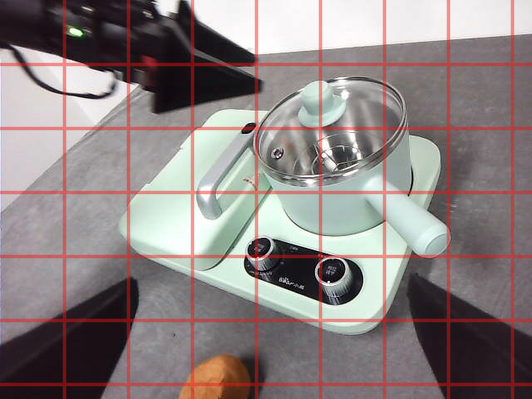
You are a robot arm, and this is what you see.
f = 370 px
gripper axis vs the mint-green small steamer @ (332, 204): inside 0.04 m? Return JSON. {"value": false}
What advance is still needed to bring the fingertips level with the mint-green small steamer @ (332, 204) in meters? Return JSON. {"value_m": 0.229}
